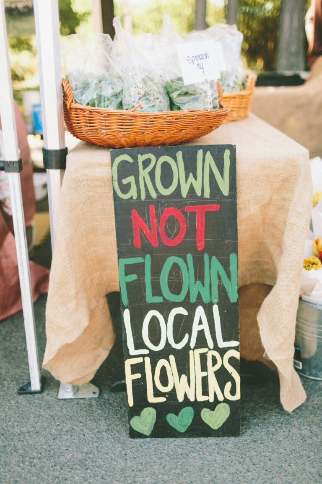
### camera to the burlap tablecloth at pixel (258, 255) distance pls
2.200 m

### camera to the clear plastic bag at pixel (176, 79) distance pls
2.108 m

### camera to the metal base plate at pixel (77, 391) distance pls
2.342 m

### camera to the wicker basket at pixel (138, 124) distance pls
1.964 m

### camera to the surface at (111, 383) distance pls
2.411 m

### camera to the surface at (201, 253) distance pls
2.048 m

